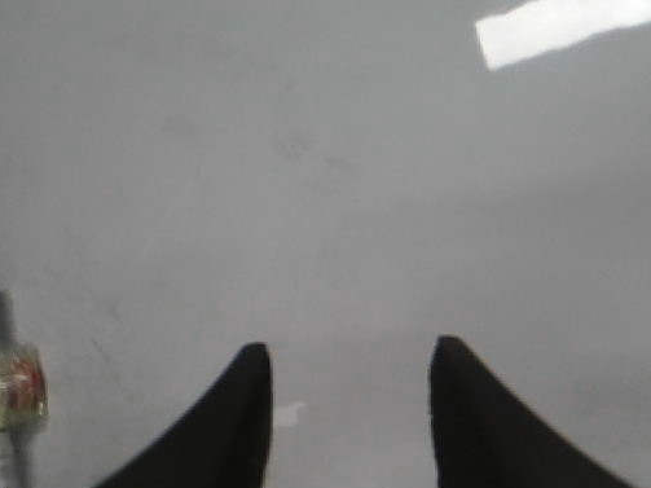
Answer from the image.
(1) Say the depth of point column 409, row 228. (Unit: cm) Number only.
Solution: 29.0
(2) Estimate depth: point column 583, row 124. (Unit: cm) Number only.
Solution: 25.2
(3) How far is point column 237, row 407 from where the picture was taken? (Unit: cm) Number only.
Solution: 9.1
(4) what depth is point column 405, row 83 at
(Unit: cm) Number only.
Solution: 29.3
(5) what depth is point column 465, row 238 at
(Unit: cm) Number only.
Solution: 27.7
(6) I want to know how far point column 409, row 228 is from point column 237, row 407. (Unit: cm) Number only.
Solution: 20.8
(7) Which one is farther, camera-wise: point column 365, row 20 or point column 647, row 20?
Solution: point column 365, row 20
